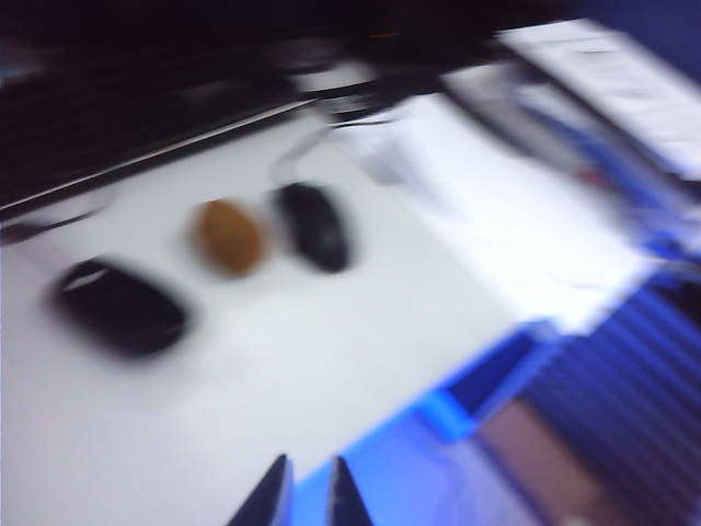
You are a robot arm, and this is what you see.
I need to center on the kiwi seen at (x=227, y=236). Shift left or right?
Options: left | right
left
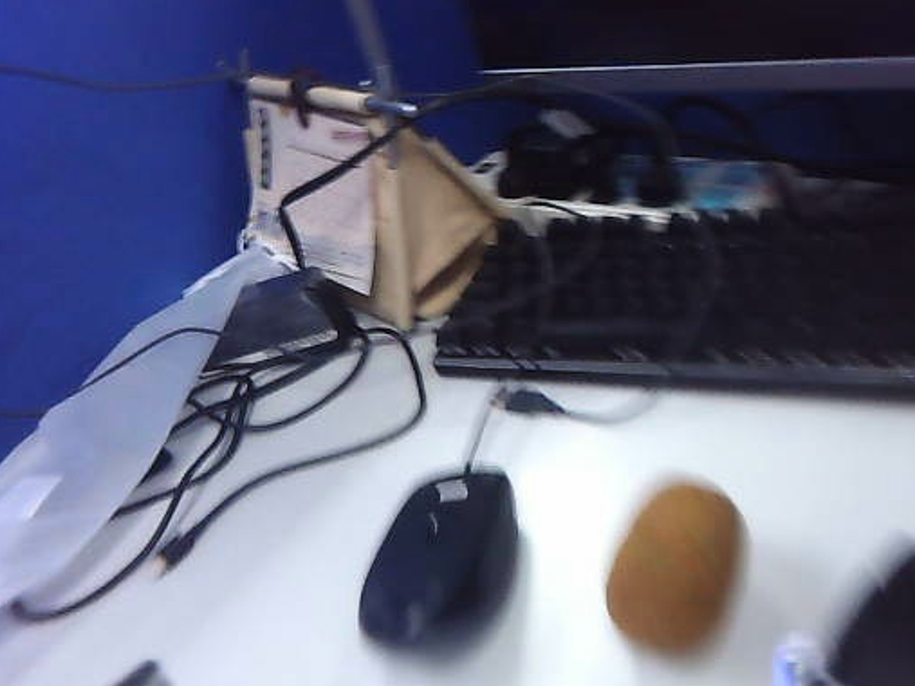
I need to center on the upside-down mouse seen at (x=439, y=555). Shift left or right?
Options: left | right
left
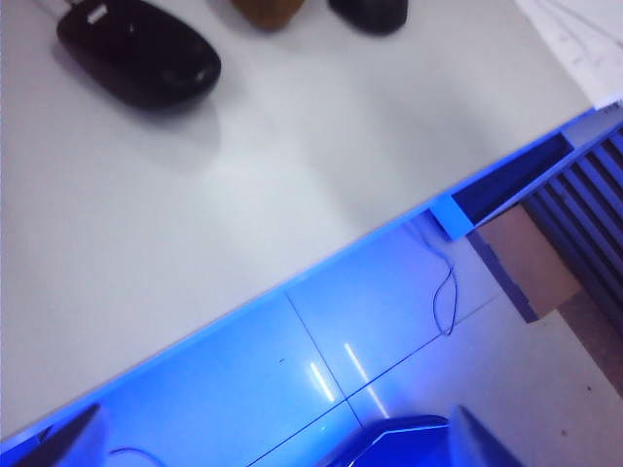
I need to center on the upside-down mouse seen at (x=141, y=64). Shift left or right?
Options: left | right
left
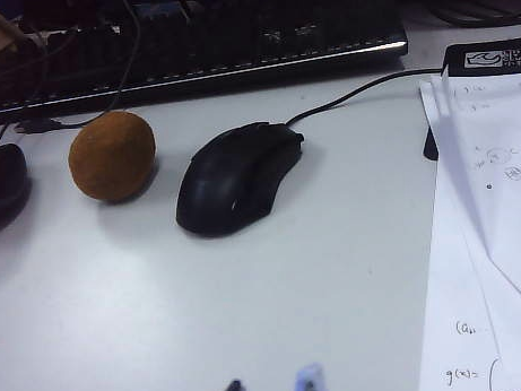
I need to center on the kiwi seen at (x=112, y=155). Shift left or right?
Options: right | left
left
